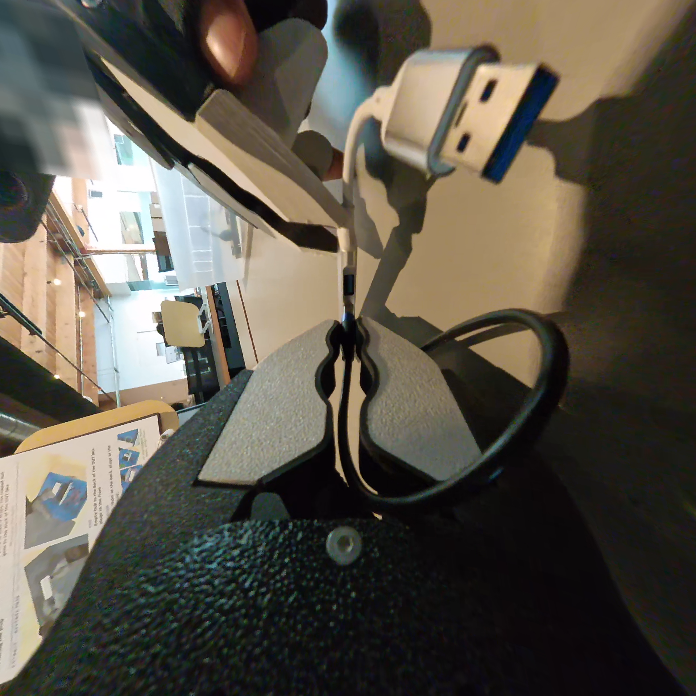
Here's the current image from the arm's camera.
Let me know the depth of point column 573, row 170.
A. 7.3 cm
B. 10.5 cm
A
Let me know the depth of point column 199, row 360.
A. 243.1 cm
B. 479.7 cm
A
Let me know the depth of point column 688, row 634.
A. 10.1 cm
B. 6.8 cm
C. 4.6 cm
B
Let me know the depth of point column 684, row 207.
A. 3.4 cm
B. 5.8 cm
B
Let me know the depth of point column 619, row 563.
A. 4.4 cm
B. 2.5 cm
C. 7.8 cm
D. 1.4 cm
C
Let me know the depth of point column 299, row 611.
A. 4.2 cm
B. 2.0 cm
A
